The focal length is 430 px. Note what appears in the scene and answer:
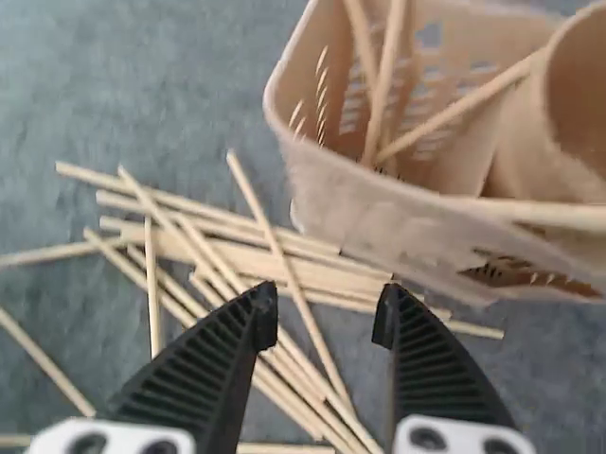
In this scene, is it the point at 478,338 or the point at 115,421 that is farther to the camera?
the point at 478,338

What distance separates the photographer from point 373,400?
0.261 metres

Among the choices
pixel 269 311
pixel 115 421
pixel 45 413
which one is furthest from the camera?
pixel 45 413

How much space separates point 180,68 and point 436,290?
0.818 feet

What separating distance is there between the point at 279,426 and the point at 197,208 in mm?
150

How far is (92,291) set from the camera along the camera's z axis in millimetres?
278

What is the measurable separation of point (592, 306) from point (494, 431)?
0.824ft

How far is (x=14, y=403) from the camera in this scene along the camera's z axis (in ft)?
0.854

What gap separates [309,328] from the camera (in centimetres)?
26.7

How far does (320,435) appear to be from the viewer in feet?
0.831

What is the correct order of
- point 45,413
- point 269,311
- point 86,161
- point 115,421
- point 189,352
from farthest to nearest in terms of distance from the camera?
1. point 86,161
2. point 45,413
3. point 269,311
4. point 189,352
5. point 115,421

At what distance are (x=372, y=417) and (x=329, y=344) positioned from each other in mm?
49

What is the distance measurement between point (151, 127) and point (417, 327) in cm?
26.9

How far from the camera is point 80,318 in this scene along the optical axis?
27.3cm

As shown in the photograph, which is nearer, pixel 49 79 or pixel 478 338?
pixel 478 338

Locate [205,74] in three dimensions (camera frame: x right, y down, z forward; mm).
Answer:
(-81, -118, 328)

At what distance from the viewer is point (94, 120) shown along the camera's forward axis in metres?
0.314

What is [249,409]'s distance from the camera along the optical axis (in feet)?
0.852

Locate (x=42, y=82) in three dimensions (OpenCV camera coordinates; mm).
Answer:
(-205, -110, 324)

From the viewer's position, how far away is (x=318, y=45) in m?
0.169

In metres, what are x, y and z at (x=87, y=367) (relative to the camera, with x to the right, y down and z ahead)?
(-0.139, 0.087, 0.265)

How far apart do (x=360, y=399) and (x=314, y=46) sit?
202 mm

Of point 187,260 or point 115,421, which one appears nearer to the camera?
point 115,421
